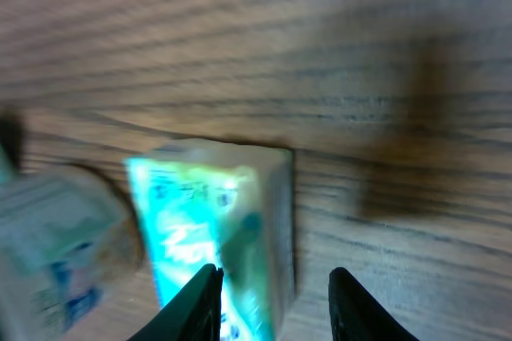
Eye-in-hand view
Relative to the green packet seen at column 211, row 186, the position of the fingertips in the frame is lower.
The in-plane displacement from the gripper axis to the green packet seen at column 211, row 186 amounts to 2 cm to the left and 3 cm up.
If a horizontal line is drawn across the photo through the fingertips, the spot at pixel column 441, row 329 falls below it.
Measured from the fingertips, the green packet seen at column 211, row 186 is 4 cm away.
